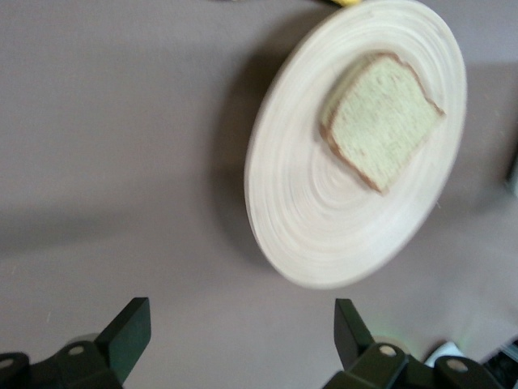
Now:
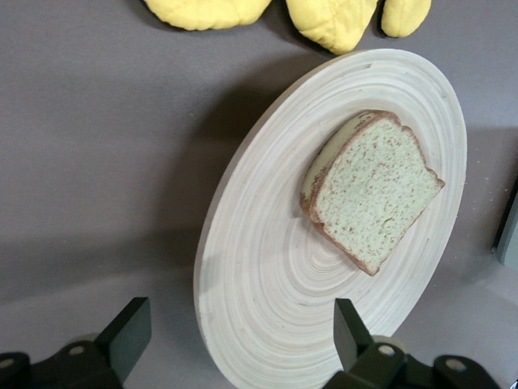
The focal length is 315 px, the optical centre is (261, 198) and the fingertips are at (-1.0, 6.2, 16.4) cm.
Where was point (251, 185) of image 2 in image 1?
[281, 117]
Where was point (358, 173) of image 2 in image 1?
[366, 104]
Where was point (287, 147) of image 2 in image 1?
[307, 84]
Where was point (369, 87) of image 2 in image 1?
[372, 31]
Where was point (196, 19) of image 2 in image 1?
out of view
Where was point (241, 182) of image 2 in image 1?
[273, 113]
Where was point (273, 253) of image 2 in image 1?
[300, 172]
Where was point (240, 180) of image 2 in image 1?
[273, 111]
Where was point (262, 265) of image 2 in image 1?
[292, 180]
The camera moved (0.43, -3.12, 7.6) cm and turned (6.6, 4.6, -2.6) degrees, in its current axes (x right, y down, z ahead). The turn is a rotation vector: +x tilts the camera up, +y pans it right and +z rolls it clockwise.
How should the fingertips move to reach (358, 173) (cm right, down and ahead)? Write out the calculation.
Match in image 1: (366, 104)
Lens distortion: small
Without the rotation = (366, 104) rotated by (-6.6, -4.6, 2.6) degrees = (339, 148)
Parallax in y = 148 - 173 = -25 px
Pixels from centre = 148 - 198 = -50 px
Depth = (focal length * move down - pixels from centre * move ahead) / parallax = (315 * (-3.12) - (-50) * 7.6) / (-25) = (-982.8 - (-380)) / (-25) = -602.8 / (-25) = 24.1 cm
Right of the camera = (x - centre x) * depth / focal length = (358 - 261) * 24.1 / 315 = 7.4 cm
Down from the camera = (y - centre y) * depth / focal length = (173 - 198) * 24.1 / 315 = -1.9 cm
From the fingertips = (right, down, depth) - fingertips = (7.4, -1.9, 24.1) - (-1.0, 6.2, 16.4) = (8.4, -8.1, 7.7) cm
Between the fingers? no
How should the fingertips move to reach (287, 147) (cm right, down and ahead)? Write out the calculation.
Match in image 1: (307, 84)
Lens distortion: small
Without the rotation = (307, 84) rotated by (-6.6, -4.6, 2.6) degrees = (284, 126)
Parallax in y = 126 - 147 = -21 px
Pixels from centre = 126 - 198 = -72 px
Depth = (focal length * move down - pixels from centre * move ahead) / parallax = (315 * (-3.12) - (-72) * 7.6) / (-21) = (-982.8 - (-547.2)) / (-21) = -435.6 / (-21) = 20.7 cm
Right of the camera = (x - centre x) * depth / focal length = (287 - 261) * 20.7 / 315 = 1.7 cm
Down from the camera = (y - centre y) * depth / focal length = (147 - 198) * 20.7 / 315 = -3.4 cm
From the fingertips = (right, down, depth) - fingertips = (1.7, -3.4, 20.7) - (-1.0, 6.2, 16.4) = (2.7, -9.6, 4.3) cm
Between the fingers? no
